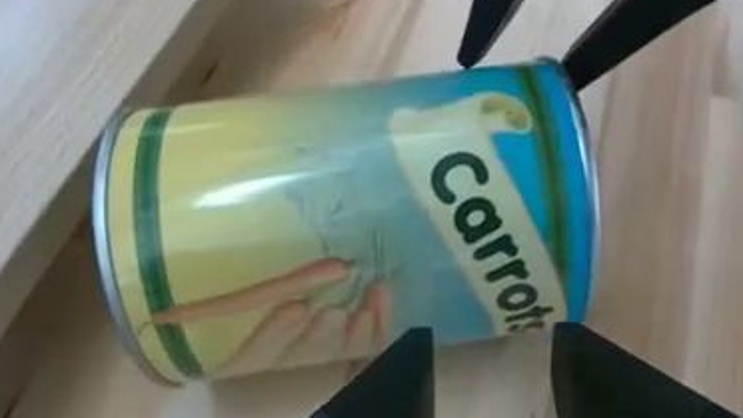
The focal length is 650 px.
What would a ruler say the can is, lengthwise? Measure in centimeters.
Answer: 10cm
Let's figure out how wide the can is. Measure in centimeters.
Answer: 6cm
distance from camera to the can? Measure in centimeters.
Answer: 13cm
